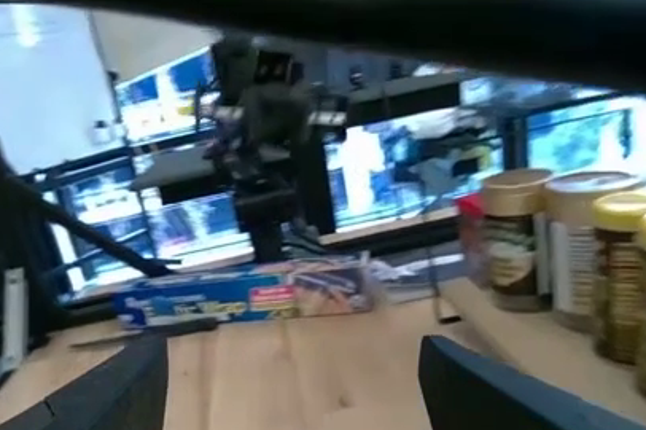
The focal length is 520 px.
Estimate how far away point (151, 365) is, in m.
0.090
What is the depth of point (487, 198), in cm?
42.6
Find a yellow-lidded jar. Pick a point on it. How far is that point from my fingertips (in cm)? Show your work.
Where the fingertips would meet: at (298, 357), depth ≈ 10.9 cm
Yellow-lidded jar: at (618, 209), depth ≈ 31.7 cm
Forward = object depth - fingertip depth = 31.7 - 10.9 = 20.8 cm
Right of the fingertips ≈ 21.9 cm
Down from the fingertips ≈ -5.6 cm
Distance = sqrt(forward^2 + right^2 + down^2) = sqrt(20.8^2 + 21.9^2 + (-5.6)^2) = 30.7 cm
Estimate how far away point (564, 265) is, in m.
0.380
